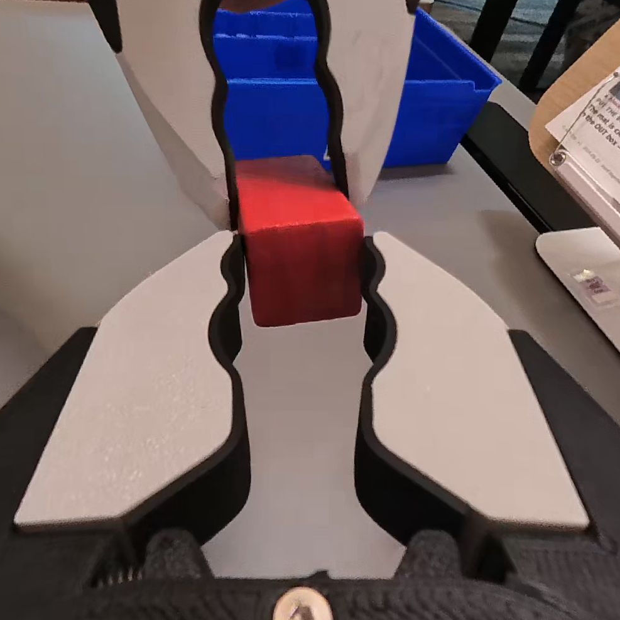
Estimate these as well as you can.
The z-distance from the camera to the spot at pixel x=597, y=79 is 15.4 inches.
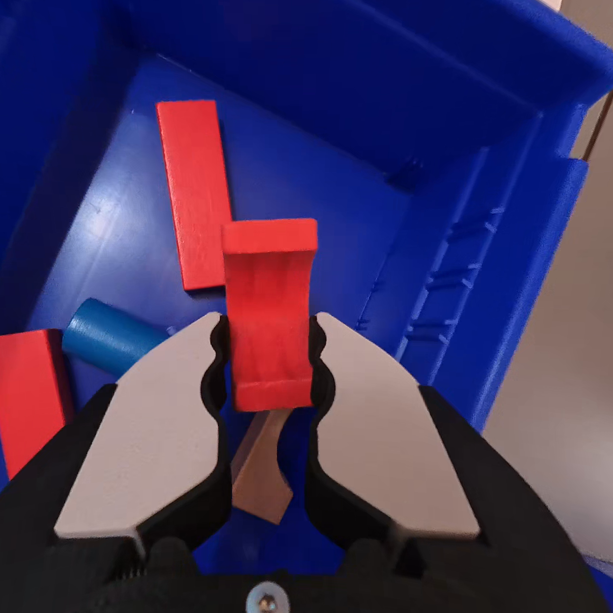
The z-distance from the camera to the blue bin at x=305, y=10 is 6.1 inches.
